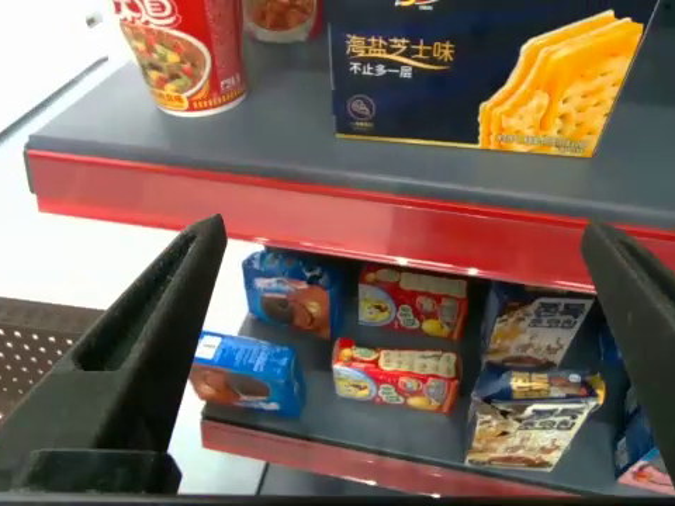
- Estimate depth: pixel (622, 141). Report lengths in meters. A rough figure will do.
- The depth is 0.27 m.
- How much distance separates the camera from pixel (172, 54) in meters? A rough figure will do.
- Approximately 0.27 m.
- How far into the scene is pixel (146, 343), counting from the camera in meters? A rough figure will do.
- Its depth is about 0.09 m.
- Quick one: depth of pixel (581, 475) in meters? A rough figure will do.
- The camera is 0.49 m from pixel (581, 475).
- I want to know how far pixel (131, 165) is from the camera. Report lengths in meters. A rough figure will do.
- Around 0.28 m.
